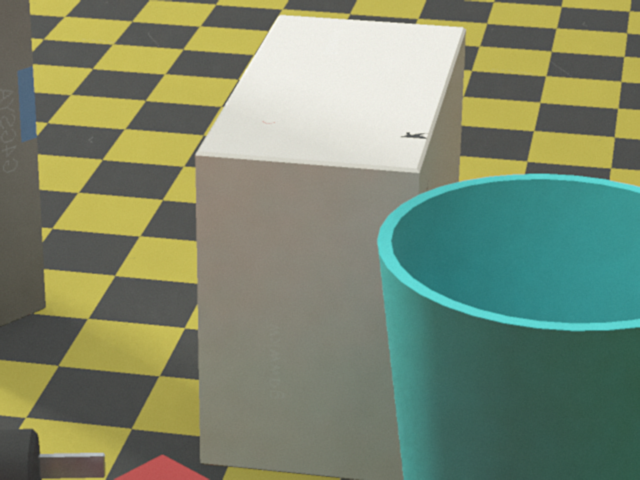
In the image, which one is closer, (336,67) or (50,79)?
(336,67)

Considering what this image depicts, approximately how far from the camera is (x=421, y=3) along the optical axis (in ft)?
2.89

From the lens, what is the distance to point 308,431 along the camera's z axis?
513 millimetres

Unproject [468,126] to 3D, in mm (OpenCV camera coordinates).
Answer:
(57, -43, 746)

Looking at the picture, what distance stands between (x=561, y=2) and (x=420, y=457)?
19.21 inches

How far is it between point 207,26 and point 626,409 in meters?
0.48

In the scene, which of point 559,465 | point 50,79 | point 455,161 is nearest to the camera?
point 559,465

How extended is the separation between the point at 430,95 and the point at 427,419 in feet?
0.42

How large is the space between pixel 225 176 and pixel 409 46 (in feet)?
0.31

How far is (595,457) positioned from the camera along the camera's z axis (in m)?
0.41

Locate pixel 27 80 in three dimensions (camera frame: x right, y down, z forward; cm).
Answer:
(-8.5, -4.7, 57.0)

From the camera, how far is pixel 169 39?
832 mm

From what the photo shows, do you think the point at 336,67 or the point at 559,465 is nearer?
the point at 559,465

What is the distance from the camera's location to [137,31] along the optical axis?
0.84m

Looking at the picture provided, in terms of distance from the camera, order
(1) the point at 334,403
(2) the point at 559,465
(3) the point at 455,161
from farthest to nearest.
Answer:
(3) the point at 455,161, (1) the point at 334,403, (2) the point at 559,465

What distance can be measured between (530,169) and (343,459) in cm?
22.3

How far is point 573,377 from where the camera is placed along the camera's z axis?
39.7cm

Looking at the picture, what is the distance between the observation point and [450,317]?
1.315 feet

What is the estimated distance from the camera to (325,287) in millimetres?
494

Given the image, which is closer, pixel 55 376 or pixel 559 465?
pixel 559 465

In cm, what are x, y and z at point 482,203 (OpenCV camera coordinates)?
(3.8, -0.9, 45.9)

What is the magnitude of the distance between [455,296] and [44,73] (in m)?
0.37

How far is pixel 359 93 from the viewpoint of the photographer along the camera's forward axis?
1.715 feet
